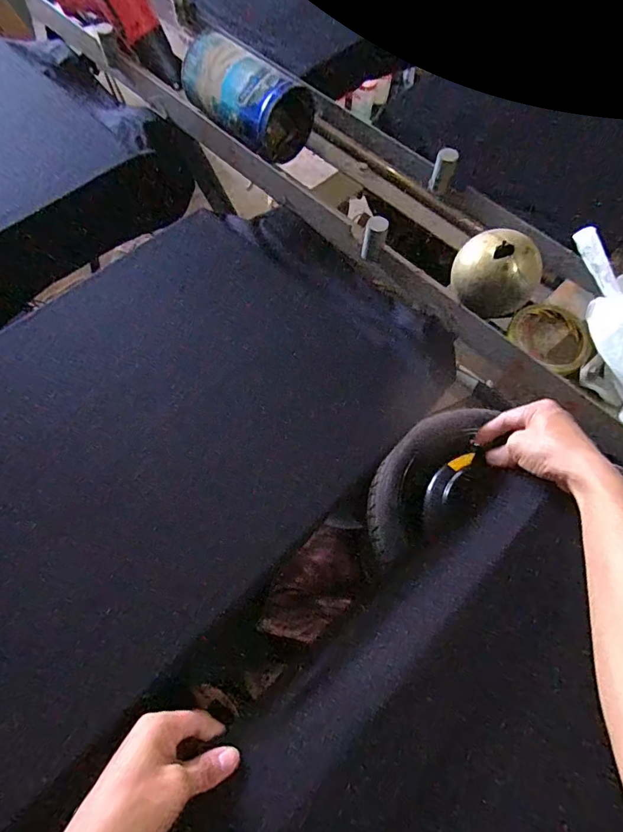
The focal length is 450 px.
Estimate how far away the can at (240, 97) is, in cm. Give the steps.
Opposite edges: (183, 59), (309, 136)
Real size ≈ 22.8 cm
Apparent size = √((309 - 183)² + (136 - 59)²) = 148 px
Distance from the camera = focal length × real size / apparent size = 450 × 22.8 / 148 = 69.3 cm
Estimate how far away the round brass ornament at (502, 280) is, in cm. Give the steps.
Opposite edges: (449, 274), (542, 274)
Real size ≈ 10.6 cm
Apparent size = 542 - 449 = 93 px
Distance from the camera = focal length × real size / apparent size = 450 × 10.6 / 93 = 51.3 cm
